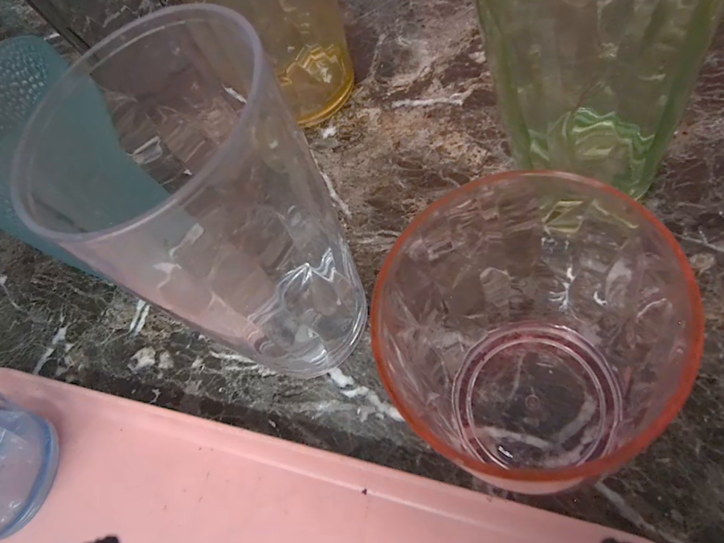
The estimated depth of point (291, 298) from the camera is 193 mm.
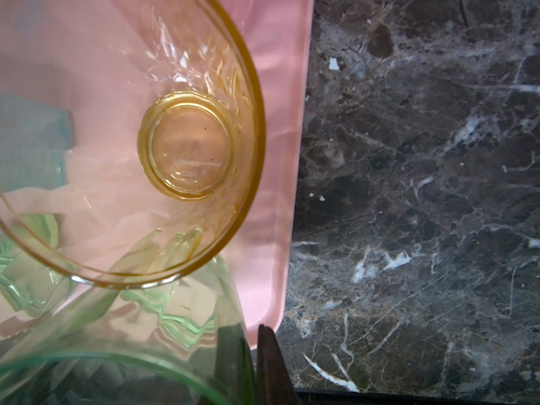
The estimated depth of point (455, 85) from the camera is 159 mm.
